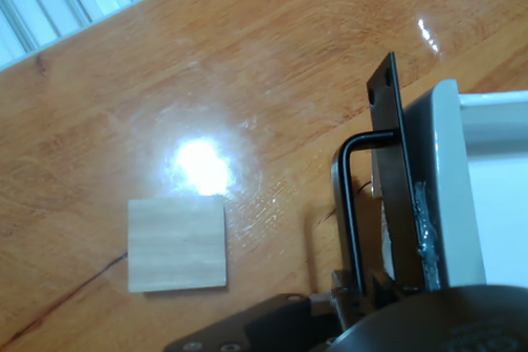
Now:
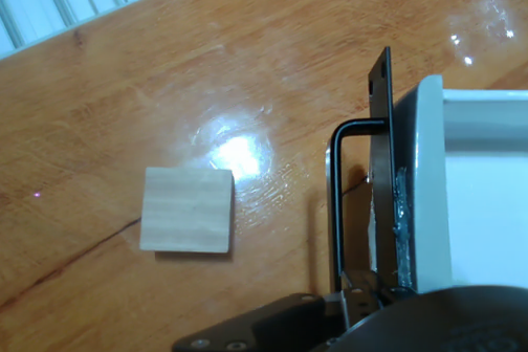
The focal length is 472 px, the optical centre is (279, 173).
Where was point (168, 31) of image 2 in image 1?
[138, 51]
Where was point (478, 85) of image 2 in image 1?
[465, 84]
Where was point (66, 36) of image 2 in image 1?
[27, 63]
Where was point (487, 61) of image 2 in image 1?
[471, 59]
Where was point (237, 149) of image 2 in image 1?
[223, 170]
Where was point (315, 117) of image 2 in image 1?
[303, 130]
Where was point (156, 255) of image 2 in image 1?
[146, 294]
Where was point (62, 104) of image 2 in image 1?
[27, 137]
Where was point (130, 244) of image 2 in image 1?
[115, 285]
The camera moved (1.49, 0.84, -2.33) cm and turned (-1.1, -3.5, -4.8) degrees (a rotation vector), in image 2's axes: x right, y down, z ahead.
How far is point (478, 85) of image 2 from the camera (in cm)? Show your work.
Same point in image 1: (465, 84)
Lens distortion: small
Without the rotation = (465, 84) rotated by (1.1, 3.5, 4.8) degrees = (507, 90)
Parallax in x = 507 - 478 = 29 px
Pixels from centre = 507 - 279 = 228 px
Depth = (focal length * move right - pixels from centre * move ahead) / parallax = (472 * 1.49 - 228 * (-2.33)) / 29 = (703.28 - (-531.24)) / 29 = 1234.52 / 29 = 42.6 cm
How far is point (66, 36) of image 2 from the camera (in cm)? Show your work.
Same point in image 1: (27, 63)
Lens distortion: small
Without the rotation = (27, 63) rotated by (1.1, 3.5, 4.8) degrees = (72, 38)
Parallax in x = 72 - 66 = 6 px, too small to triangulate
Depth by eye ~ 39.5 cm
